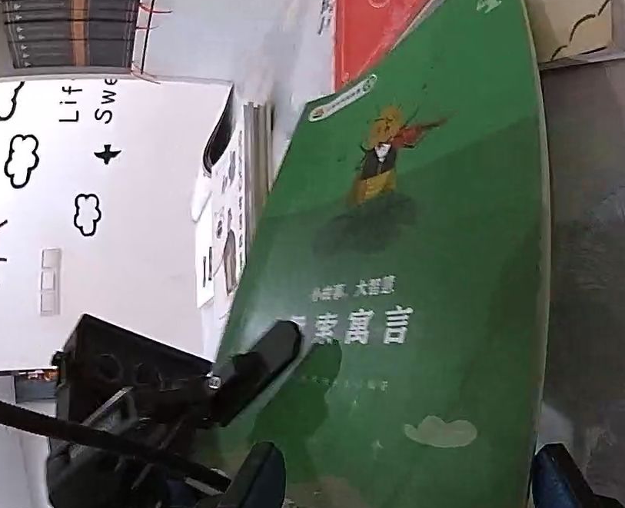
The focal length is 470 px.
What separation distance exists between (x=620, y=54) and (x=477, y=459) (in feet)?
0.42

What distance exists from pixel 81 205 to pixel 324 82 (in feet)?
5.67

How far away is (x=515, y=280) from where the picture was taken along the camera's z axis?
118mm

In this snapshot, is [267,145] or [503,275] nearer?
[503,275]

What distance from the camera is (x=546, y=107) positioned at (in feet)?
0.48

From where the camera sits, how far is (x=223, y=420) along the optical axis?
8.09 inches

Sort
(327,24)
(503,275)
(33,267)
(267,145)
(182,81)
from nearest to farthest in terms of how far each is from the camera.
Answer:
1. (503,275)
2. (327,24)
3. (267,145)
4. (182,81)
5. (33,267)

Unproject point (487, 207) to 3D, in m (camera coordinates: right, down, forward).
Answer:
(0.051, -0.015, 0.134)

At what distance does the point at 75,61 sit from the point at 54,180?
3.944 feet

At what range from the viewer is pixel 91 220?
1782mm

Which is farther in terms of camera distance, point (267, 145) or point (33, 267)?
point (33, 267)

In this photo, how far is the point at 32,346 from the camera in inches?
63.82

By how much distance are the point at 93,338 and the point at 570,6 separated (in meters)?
0.28

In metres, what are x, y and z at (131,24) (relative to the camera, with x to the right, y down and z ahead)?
(-0.306, -0.379, 0.672)

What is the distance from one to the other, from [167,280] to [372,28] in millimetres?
1710

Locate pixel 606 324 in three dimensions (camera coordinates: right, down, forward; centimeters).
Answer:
(8.6, 1.9, 12.0)

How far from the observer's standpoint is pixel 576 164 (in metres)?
0.13

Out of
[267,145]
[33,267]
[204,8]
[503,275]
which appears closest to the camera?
[503,275]

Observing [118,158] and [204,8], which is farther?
[118,158]

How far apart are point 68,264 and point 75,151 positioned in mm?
476

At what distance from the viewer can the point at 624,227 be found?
0.378 ft

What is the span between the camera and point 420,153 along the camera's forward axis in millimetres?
168

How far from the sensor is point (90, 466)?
0.18m
